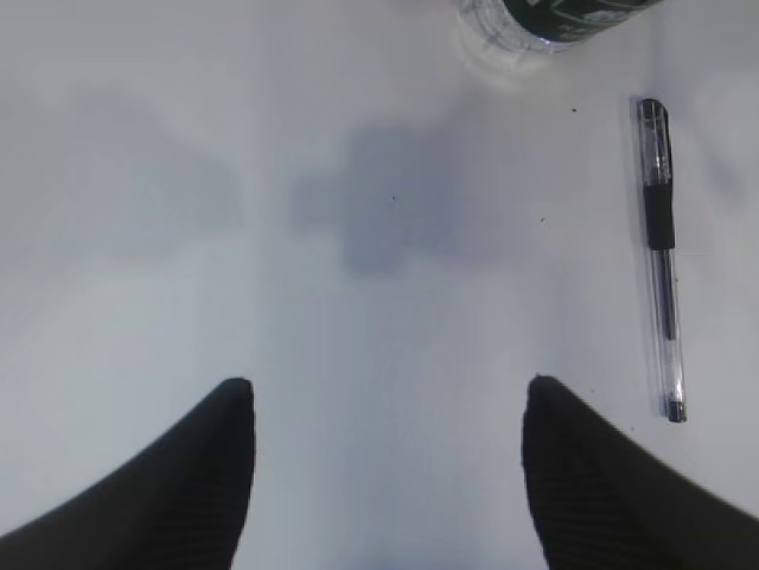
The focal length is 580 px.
The pen located at (661, 249) lies ahead of the gripper tips, along the gripper axis, by 15.8 centimetres.
Aligning the TCP with the pen located at (661, 249) requires a shift to the right.
